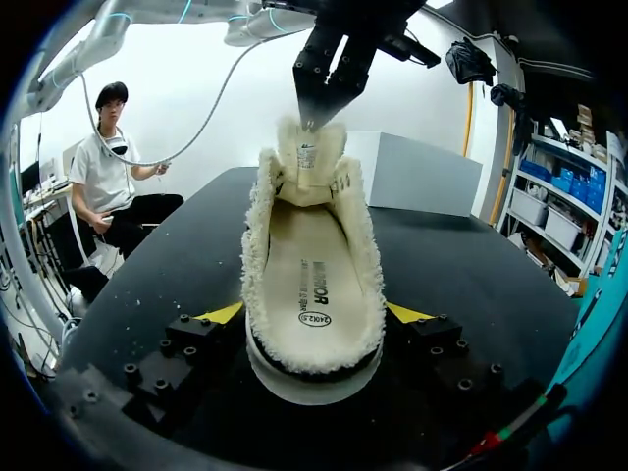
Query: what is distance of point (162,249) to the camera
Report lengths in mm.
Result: Maybe 190 mm.
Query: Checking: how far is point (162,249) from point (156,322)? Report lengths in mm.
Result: I get 111 mm.
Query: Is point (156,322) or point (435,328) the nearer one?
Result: Going with point (435,328).
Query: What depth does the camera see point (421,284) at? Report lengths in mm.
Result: It's roughly 184 mm from the lens.
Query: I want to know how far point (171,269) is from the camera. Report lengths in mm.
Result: About 164 mm.
